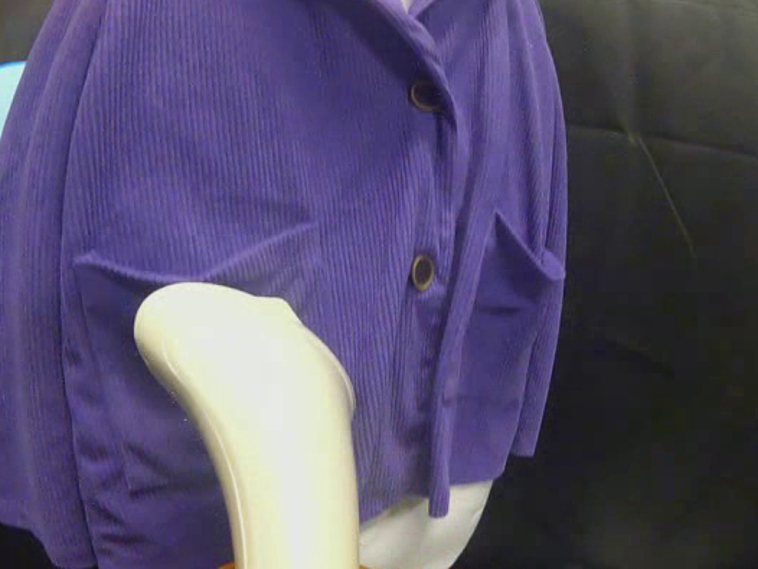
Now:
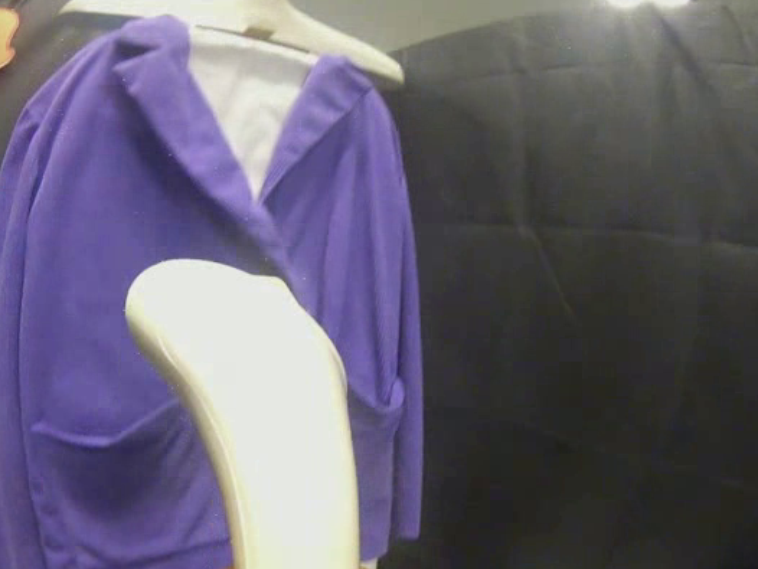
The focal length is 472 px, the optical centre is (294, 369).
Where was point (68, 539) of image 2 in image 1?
[114, 441]
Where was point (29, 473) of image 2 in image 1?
[64, 335]
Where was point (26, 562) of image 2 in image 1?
[49, 479]
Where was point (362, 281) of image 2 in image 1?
[518, 129]
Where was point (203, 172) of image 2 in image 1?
out of view
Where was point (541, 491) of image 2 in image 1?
[632, 426]
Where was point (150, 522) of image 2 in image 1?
hidden
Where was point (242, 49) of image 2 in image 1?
out of view
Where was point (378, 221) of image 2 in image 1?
[533, 72]
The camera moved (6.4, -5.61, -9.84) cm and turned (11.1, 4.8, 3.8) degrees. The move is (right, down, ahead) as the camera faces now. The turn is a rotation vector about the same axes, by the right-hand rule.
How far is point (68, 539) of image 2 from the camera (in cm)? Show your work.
In image 1: (114, 441)
Lens distortion: too large to triangulate
Estimated depth ≈ 30.7 cm
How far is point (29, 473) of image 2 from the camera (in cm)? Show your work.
In image 1: (64, 335)
Lens distortion: too large to triangulate
Estimated depth ≈ 29.3 cm
